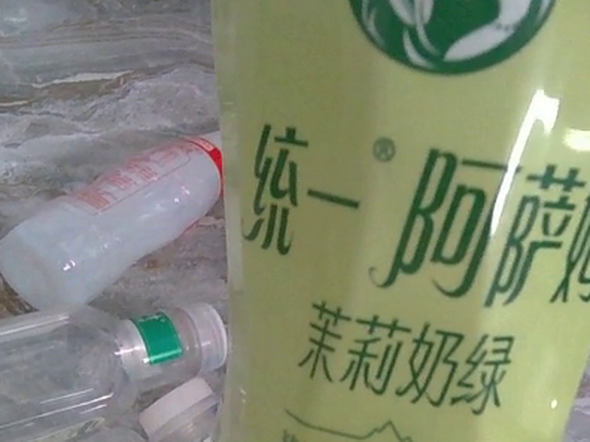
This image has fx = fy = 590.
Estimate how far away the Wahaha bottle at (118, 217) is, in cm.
31.2
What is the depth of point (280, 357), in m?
0.060
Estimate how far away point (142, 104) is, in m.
0.419
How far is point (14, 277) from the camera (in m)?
0.291
